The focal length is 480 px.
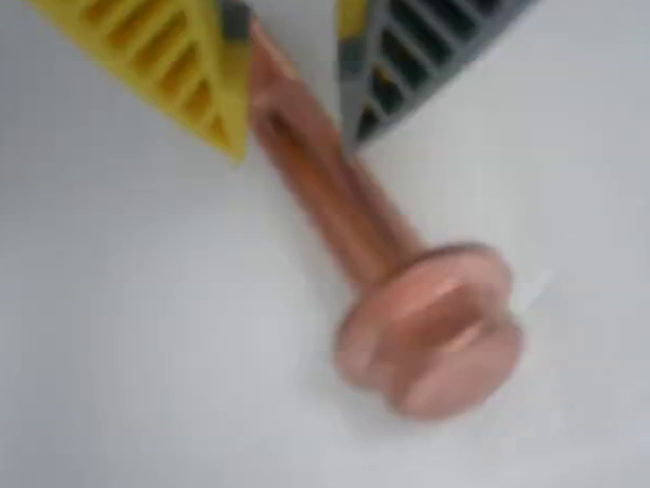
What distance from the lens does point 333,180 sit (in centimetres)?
12.1

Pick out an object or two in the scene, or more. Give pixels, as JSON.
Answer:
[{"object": "copper bolt", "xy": [361, 238]}]

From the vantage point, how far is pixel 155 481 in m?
0.147

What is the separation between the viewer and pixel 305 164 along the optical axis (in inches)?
4.86

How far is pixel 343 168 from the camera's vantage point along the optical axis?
0.122 metres

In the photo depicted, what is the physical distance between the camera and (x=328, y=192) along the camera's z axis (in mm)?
121
